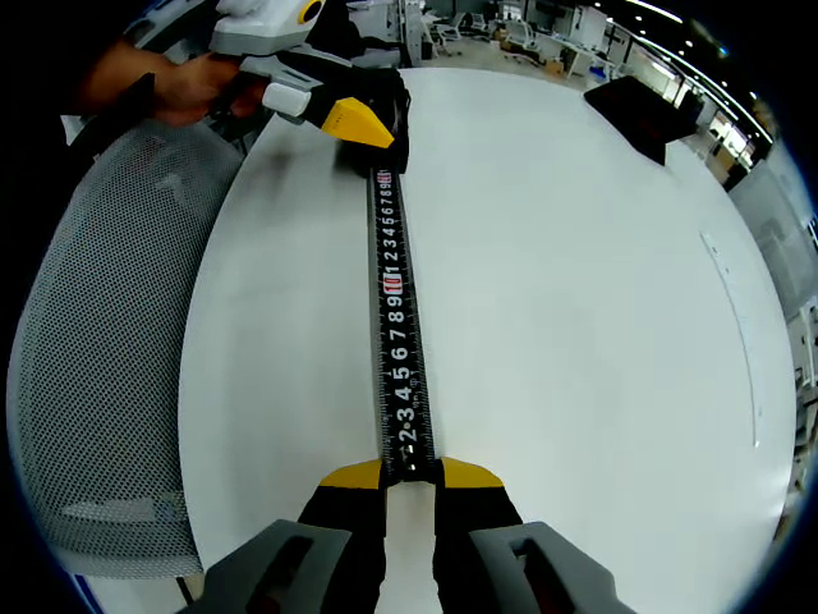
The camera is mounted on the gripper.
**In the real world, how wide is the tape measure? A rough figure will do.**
About 2 cm, judging by the image.

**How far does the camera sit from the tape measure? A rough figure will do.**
Around 11 cm.

